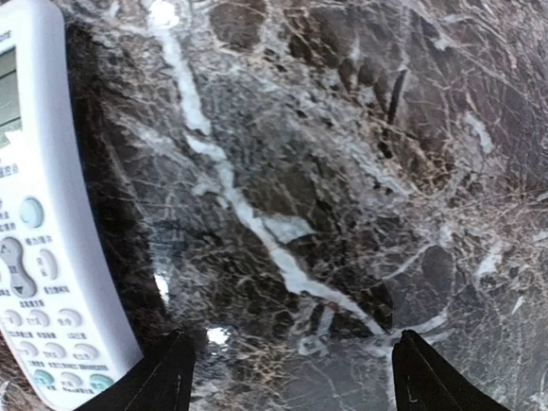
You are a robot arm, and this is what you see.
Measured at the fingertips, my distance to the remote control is 7 centimetres.
